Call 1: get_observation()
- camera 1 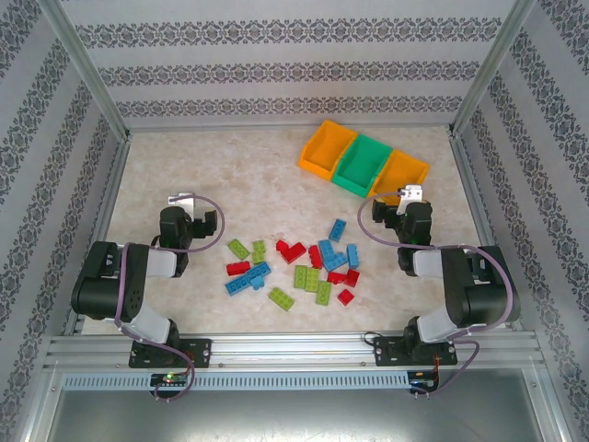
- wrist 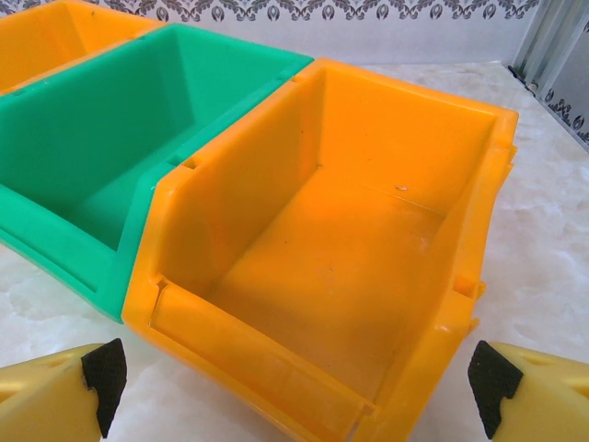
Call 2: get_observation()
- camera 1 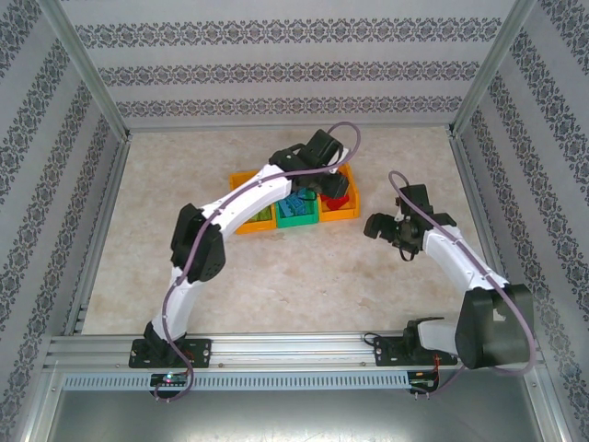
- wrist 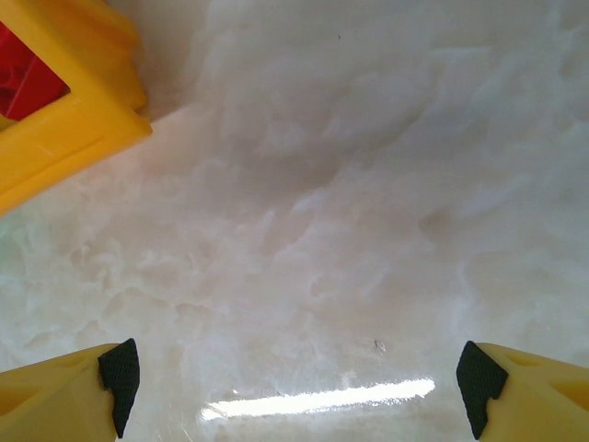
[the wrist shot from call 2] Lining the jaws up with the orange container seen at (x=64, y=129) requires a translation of 92 mm left and 44 mm up.
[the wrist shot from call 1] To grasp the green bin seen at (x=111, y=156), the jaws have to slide left.
